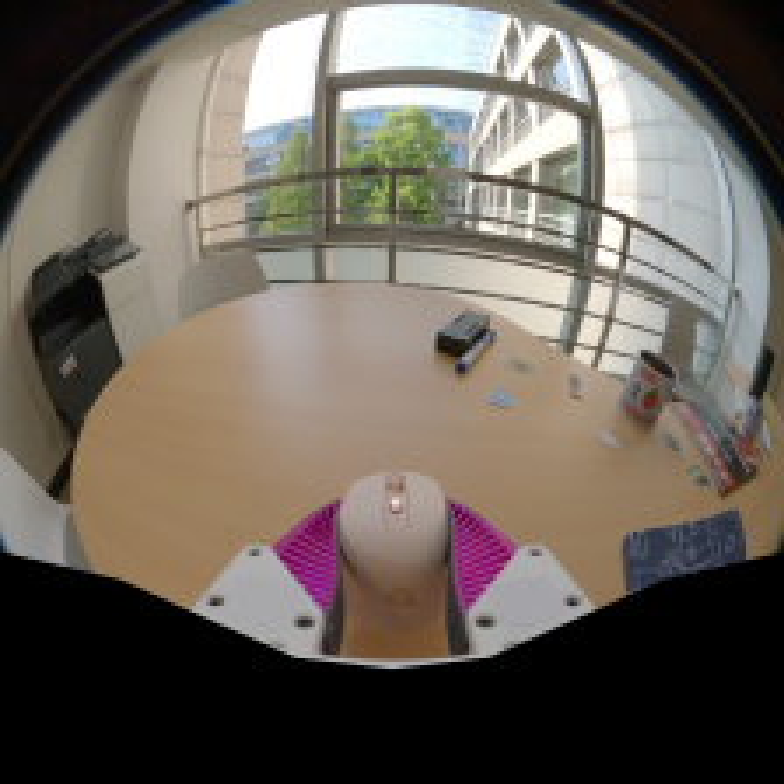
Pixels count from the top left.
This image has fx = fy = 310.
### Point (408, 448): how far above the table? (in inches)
Its height is 0.0 inches.

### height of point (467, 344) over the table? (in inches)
Its height is 1.0 inches.

